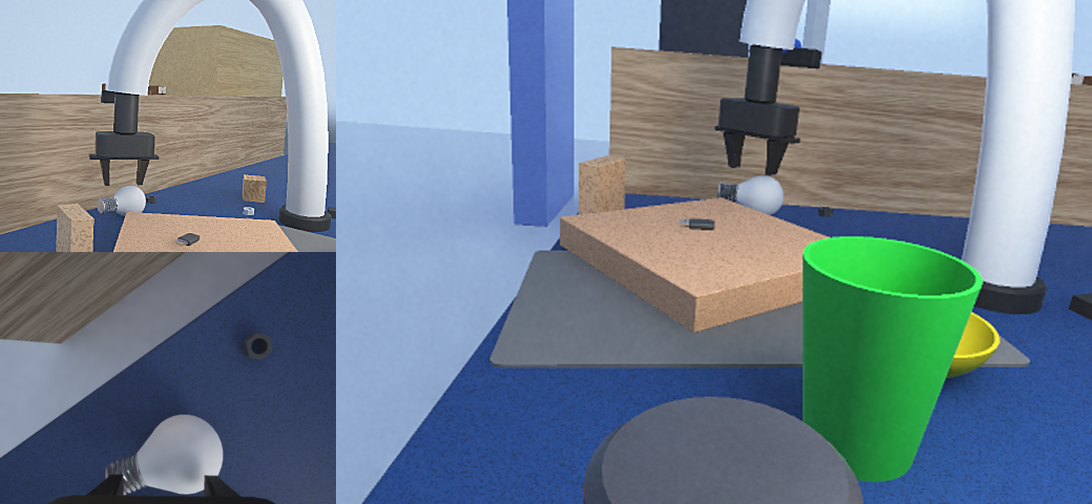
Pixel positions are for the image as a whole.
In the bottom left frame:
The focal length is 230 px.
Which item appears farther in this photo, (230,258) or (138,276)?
(230,258)

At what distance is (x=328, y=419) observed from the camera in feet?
0.655

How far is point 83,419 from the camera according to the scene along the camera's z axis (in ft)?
0.651

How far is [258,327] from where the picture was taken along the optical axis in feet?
0.624

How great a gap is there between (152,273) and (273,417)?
0.681 m

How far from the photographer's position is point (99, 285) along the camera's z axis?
582mm

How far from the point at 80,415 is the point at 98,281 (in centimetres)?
45.5

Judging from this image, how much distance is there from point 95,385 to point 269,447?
704mm

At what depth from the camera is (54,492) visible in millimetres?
206

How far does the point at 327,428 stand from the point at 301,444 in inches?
1.03

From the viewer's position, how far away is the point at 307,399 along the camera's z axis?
0.648 feet

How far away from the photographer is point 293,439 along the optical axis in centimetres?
20.1

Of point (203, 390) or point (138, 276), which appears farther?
point (138, 276)

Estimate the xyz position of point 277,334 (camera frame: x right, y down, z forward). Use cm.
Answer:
(9.1, -3.6, 19.1)

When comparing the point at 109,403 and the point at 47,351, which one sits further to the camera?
the point at 47,351

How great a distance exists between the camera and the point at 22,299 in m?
0.427

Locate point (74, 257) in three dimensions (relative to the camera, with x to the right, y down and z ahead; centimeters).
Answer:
(-16.8, -21.6, 41.3)

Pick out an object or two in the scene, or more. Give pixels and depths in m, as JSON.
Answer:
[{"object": "bulb", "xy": [172, 457], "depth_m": 0.147}, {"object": "nut", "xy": [265, 344], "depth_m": 0.187}]
